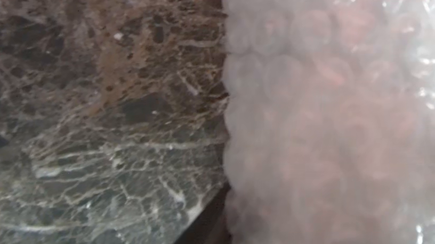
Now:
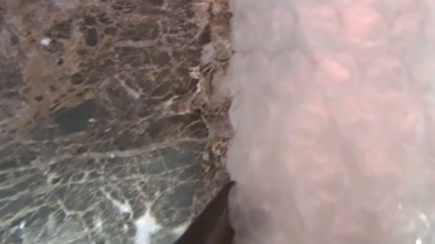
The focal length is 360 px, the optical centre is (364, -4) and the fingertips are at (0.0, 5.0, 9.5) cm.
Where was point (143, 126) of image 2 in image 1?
[199, 121]
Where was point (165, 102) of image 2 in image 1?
[221, 100]
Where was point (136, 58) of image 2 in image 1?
[197, 57]
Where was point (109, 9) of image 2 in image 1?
[176, 10]
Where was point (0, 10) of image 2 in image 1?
[80, 4]
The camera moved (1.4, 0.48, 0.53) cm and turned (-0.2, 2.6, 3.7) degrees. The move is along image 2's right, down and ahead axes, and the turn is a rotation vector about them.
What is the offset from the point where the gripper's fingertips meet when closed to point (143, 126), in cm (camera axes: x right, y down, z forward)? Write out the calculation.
Same point in image 1: (199, 121)
Lens distortion: small
With the camera's turn undone = (199, 121) rotated by (0.2, -2.6, -3.7) degrees = (188, 133)
Disparity in x = 188 - 143 = 45 px
Pixels from centre = 188 - 364 = -176 px
Depth = (focal length * move right - pixels from centre * move ahead) / disparity = (360 * 1.4 - (-176) * 0.53) / 45 = (504 - (-93.28)) / 45 = 597.28 / 45 = 13.3 cm
Right of the camera ~ -8.2 cm
Down from the camera ~ 4.5 cm
Offset = (right, down, depth) - fingertips = (-8.2, 4.5, 13.3) - (0.0, 5.0, 9.5) = (-8.2, -0.5, 3.8) cm
Between the fingers? no
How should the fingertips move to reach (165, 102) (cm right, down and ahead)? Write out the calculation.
Same point in image 1: (221, 100)
Lens distortion: small
With the camera's turn undone = (221, 100) rotated by (0.2, -2.6, -3.7) degrees = (209, 110)
Disparity in x = 209 - 165 = 44 px
Pixels from centre = 209 - 364 = -155 px
Depth = (focal length * move right - pixels from centre * move ahead) / disparity = (360 * 1.4 - (-155) * 0.53) / 44 = (504 - (-82.15)) / 44 = 586.15 / 44 = 13.3 cm
Right of the camera ~ -7.3 cm
Down from the camera ~ 3.7 cm
Offset = (right, down, depth) - fingertips = (-7.3, 3.7, 13.3) - (0.0, 5.0, 9.5) = (-7.3, -1.3, 3.8) cm
Between the fingers? no
